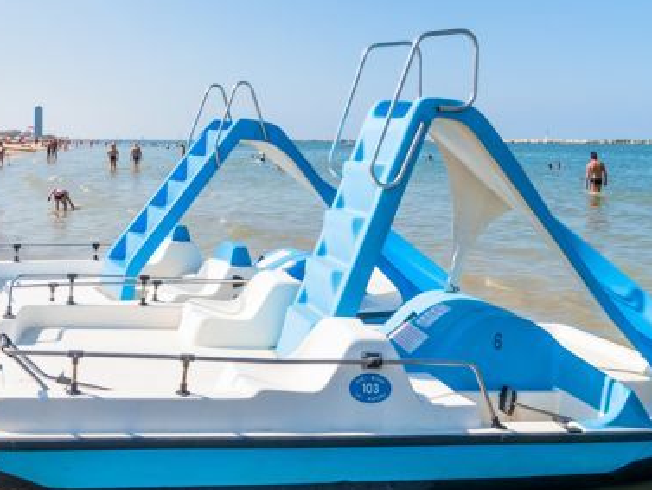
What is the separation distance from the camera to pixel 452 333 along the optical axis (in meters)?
5.40

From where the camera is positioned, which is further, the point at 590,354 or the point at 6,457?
the point at 590,354

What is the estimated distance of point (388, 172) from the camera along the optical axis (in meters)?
5.36

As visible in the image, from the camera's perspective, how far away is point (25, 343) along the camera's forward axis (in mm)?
5934

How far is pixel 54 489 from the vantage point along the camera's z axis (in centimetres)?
406

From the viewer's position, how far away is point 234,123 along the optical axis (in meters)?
7.73

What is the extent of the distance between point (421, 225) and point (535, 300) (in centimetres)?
1040

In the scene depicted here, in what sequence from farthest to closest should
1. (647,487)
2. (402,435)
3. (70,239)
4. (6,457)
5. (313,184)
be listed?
(70,239) → (313,184) → (647,487) → (402,435) → (6,457)

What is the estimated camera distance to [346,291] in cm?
541

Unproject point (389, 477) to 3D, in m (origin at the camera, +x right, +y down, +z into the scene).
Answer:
(0.38, 1.47, 4.78)

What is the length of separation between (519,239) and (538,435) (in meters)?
15.0

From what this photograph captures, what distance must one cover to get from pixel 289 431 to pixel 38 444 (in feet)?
4.89

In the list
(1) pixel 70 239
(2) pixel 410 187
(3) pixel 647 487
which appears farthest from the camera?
(2) pixel 410 187

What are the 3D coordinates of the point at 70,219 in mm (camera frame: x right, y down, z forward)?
(-7588, -741, 20012)

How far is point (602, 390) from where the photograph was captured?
5.77 m

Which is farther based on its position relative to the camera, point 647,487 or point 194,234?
point 194,234

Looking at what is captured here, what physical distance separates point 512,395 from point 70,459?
3237mm

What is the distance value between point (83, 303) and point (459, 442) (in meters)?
3.67

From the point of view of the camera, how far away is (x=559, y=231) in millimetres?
5984

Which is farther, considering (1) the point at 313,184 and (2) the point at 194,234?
(2) the point at 194,234

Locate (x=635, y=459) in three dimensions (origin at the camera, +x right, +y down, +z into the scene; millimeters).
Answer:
(2143, 1492, 5573)

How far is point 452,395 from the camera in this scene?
17.4 feet

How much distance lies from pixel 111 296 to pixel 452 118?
4029 mm
